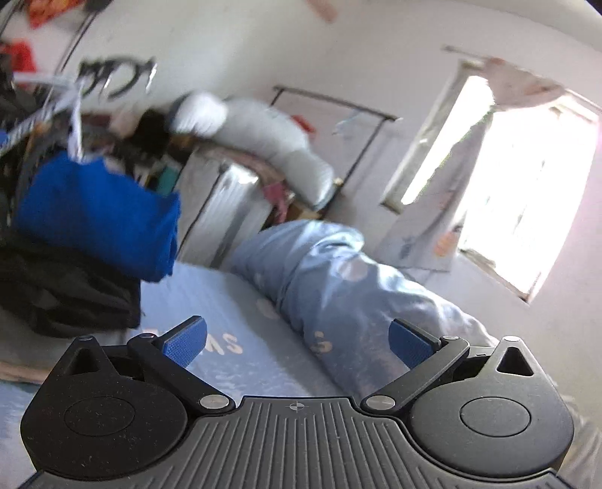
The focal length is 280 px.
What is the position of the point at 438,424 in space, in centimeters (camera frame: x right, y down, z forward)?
(3.0, 3.7, 4.8)

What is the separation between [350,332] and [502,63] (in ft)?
5.56

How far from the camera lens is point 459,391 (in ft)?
0.19

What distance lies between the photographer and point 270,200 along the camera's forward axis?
123.8 cm

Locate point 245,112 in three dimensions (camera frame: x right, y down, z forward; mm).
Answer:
(-239, -665, 1206)

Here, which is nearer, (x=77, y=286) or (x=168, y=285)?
(x=77, y=286)

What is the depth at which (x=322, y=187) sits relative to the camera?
1.19m

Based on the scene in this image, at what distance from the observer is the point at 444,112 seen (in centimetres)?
133.6

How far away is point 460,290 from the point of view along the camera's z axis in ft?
3.85

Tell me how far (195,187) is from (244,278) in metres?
0.52

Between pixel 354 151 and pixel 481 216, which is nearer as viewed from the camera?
pixel 481 216

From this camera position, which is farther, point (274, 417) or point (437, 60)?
point (437, 60)

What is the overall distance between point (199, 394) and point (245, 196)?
1162mm

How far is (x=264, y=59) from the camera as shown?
1.71 m

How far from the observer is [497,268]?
1115 mm

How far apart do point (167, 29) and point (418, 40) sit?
169.9 cm

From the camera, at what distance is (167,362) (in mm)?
75

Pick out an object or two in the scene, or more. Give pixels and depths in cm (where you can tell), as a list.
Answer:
- bed [211,301]: 74.5 cm
- blue garment [102,214]
- black clothing [68,293]: 28.0 cm
